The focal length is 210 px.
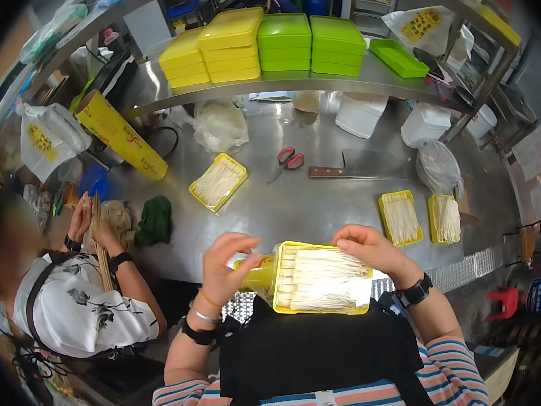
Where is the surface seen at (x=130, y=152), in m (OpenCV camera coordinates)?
(-0.419, -0.149, 0.507)

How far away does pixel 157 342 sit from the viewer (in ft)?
1.201

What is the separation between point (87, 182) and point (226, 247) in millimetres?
898

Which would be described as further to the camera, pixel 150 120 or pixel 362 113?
pixel 150 120

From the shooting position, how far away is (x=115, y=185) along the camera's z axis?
2.235ft

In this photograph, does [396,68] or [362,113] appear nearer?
[396,68]

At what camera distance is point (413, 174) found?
2.039 feet

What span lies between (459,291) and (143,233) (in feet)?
6.377

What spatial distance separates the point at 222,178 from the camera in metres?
0.626

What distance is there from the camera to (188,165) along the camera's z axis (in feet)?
2.355

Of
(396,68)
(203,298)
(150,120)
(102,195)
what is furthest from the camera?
(150,120)

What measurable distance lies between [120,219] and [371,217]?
837 mm

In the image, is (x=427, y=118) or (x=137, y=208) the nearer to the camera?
(x=427, y=118)

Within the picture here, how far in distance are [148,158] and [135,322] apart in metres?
0.495

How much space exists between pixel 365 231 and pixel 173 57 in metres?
0.537

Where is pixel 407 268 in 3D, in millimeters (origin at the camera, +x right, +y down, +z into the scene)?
(225, 109, 276)

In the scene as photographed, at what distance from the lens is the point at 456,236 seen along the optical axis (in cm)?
46.9

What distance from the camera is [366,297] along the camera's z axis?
305mm

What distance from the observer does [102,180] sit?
676mm

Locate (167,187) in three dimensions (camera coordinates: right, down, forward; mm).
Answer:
(-390, -56, 716)

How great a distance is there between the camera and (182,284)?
55.2 centimetres

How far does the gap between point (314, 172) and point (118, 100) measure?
68.4 centimetres

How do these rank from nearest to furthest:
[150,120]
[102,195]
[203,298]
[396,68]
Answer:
[203,298], [396,68], [102,195], [150,120]
